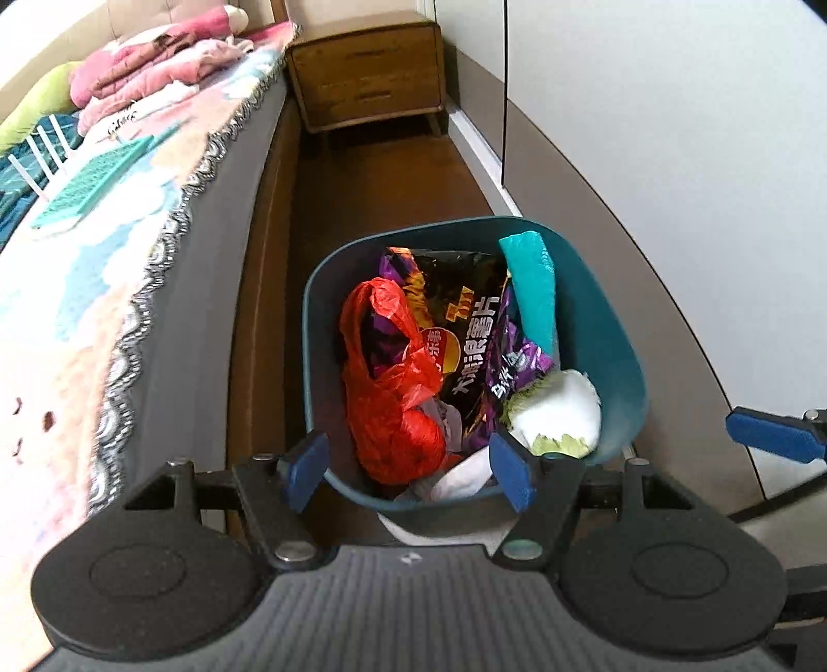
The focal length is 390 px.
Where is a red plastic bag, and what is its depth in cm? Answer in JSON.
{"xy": [400, 446], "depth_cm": 33.9}
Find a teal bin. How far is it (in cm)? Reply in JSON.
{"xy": [595, 346], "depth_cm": 28.9}
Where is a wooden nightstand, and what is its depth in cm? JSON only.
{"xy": [368, 69], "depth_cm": 101.4}
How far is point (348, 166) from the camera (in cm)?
119.9
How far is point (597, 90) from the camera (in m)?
0.402
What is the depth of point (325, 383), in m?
0.293
